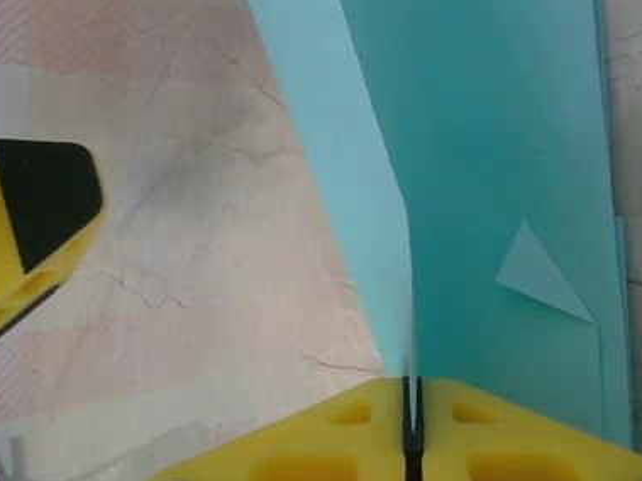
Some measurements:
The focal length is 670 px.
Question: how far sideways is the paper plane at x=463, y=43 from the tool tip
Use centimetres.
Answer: right: 0.8 cm

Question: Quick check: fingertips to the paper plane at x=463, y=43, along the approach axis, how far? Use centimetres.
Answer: 3.8 cm

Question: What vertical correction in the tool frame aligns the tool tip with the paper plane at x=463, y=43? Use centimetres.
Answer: up: 4.2 cm

